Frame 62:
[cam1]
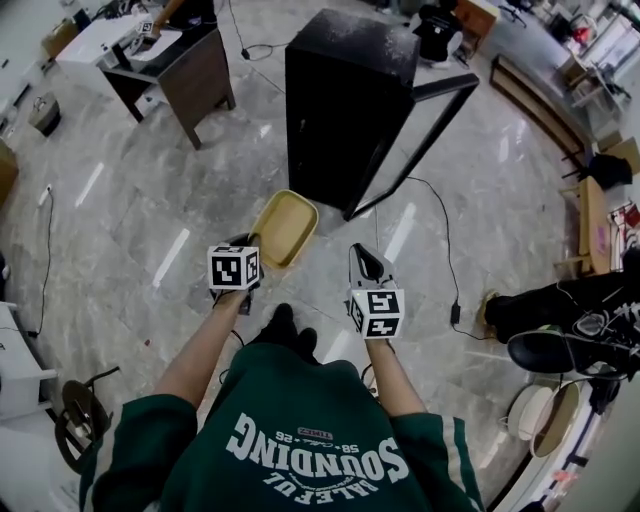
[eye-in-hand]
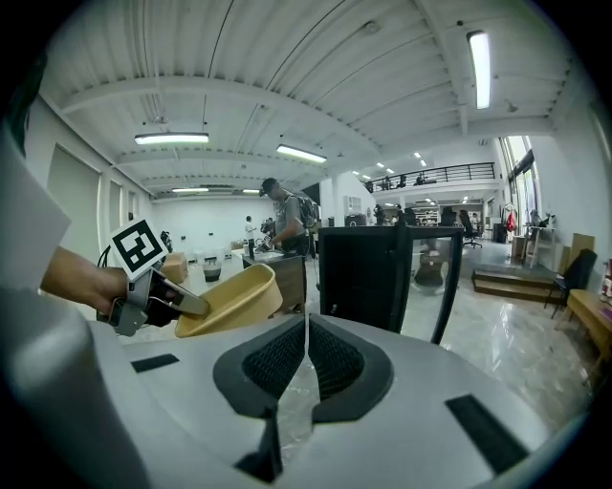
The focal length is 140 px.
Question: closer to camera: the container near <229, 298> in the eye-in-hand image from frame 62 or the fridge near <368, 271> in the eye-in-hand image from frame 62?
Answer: The container.

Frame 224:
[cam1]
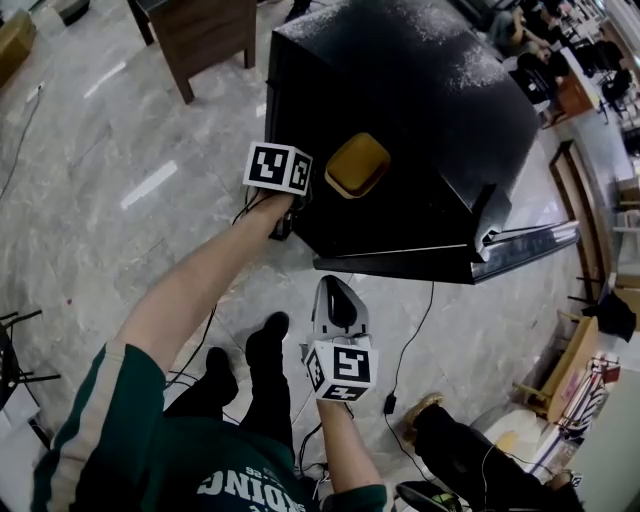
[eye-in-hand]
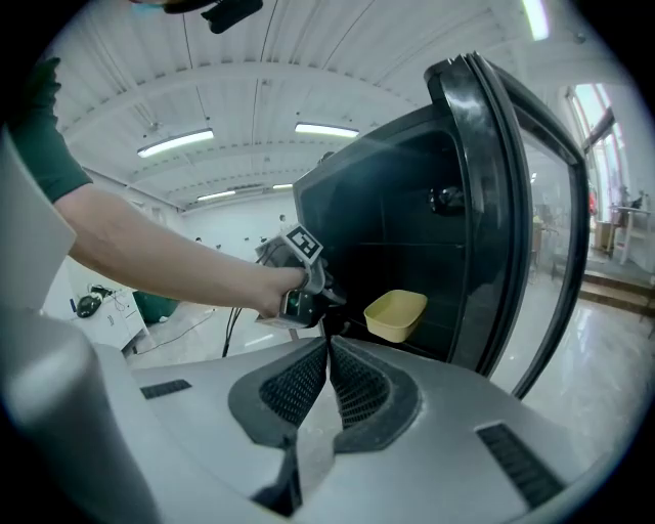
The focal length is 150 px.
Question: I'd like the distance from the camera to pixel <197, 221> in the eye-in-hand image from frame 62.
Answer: 4.64 metres.

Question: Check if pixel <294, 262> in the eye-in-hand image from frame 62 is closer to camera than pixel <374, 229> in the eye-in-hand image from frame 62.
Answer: No.

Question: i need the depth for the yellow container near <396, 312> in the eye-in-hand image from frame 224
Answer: 0.39 metres.

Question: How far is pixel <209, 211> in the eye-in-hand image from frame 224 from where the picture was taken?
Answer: 4.52 metres.

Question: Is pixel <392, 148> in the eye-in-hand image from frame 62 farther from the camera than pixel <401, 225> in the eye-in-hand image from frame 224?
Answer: Yes.

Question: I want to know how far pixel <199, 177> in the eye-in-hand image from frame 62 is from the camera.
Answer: 3.72 metres.

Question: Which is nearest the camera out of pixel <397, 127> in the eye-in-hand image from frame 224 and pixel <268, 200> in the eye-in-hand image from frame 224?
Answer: Pixel <397, 127> in the eye-in-hand image from frame 224.

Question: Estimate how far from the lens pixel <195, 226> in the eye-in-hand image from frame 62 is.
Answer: 4.63 metres.

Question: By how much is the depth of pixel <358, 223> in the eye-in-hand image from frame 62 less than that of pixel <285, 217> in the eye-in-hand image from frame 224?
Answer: 1.47 metres.

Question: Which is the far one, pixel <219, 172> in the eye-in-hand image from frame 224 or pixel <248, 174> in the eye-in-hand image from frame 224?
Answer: Pixel <248, 174> in the eye-in-hand image from frame 224.

